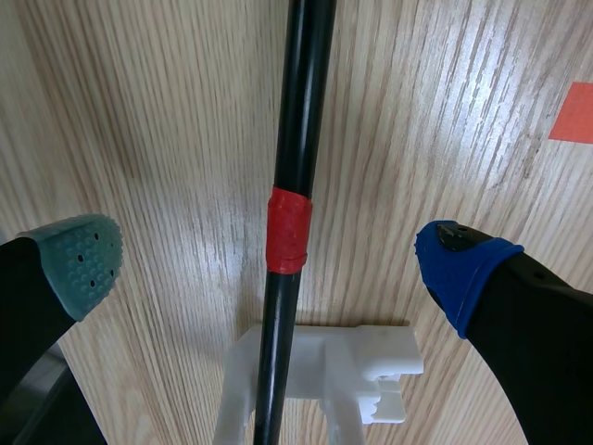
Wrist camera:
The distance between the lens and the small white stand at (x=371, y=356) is 0.154 m.
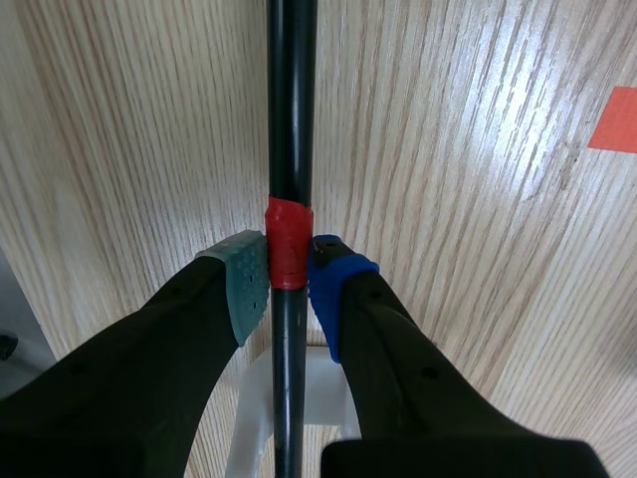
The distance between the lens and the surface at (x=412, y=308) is 0.157 m.
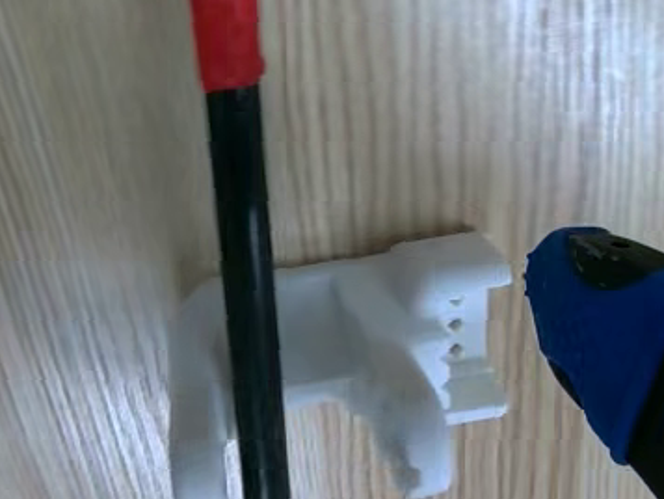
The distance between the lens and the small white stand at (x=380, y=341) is 0.172 m.
